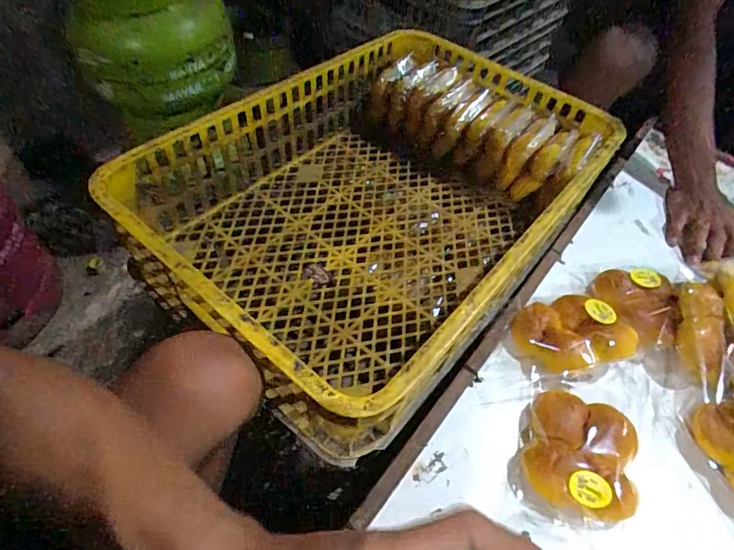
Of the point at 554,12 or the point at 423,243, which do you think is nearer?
the point at 423,243

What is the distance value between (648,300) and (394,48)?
587 millimetres

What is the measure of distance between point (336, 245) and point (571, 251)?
1.155ft

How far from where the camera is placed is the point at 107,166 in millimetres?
518

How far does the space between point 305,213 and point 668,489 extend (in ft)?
1.877

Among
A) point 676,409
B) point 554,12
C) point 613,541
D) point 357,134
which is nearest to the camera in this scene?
point 613,541

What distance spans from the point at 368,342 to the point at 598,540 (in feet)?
1.019

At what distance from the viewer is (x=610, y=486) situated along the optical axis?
17.10 inches

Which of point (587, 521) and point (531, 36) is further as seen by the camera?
point (531, 36)

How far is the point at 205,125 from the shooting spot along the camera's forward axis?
0.590m

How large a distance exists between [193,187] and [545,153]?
52.3cm

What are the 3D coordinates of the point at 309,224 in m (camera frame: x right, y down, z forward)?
(-0.087, -0.078, 0.686)

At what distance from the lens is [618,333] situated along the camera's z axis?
1.741ft

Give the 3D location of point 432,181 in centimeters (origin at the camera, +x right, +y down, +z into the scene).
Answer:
(11.4, -16.3, 78.3)

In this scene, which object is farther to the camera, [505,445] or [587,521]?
[505,445]

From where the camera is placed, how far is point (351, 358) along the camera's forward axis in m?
0.549

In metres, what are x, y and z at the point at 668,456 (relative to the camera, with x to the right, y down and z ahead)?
(0.333, 0.201, 0.495)

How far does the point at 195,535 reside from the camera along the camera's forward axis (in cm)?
22.3

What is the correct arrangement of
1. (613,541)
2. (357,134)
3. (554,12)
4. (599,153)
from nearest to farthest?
(613,541) → (599,153) → (357,134) → (554,12)

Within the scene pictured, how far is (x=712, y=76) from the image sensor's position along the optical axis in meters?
0.801

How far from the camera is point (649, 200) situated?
2.565 feet

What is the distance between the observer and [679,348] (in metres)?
0.544

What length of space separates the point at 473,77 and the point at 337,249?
39.6 cm
